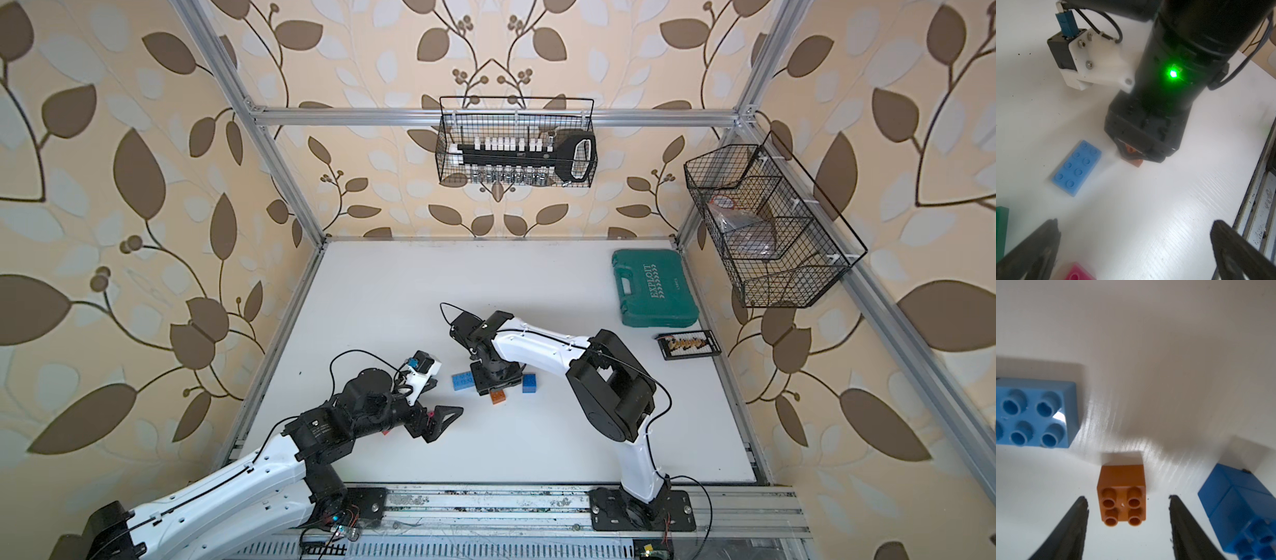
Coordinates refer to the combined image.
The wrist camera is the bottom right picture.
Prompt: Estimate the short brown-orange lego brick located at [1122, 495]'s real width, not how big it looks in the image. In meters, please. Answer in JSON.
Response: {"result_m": 0.031}

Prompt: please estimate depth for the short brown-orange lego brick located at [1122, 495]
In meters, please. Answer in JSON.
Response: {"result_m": 0.103}

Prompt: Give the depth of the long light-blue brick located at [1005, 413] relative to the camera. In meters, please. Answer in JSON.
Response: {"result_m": 0.080}

